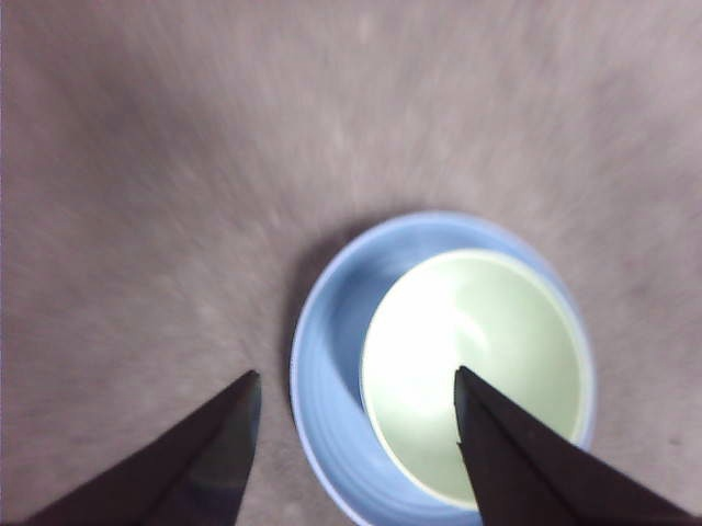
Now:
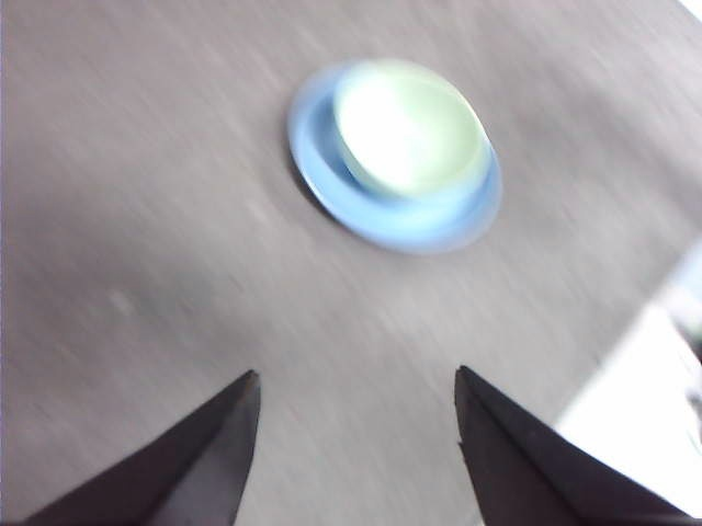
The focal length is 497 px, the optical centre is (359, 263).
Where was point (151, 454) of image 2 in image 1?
on the gripper
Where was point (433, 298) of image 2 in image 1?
out of view
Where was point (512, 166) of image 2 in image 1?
[616, 361]
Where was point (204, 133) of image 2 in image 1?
[151, 326]
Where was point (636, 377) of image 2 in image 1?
out of view
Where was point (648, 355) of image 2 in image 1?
out of view
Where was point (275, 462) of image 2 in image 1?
out of view
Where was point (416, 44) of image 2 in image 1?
[503, 144]
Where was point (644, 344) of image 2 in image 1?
out of view
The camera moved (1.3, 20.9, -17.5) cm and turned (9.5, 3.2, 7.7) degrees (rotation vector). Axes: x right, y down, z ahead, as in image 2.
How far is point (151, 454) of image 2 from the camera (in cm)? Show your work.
In image 1: it moves with the camera, so can't triangulate
Depth by eye: about 8.4 cm
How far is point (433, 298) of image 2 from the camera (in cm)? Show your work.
In image 1: out of view, so can't triangulate
Depth by eye: about 43.4 cm
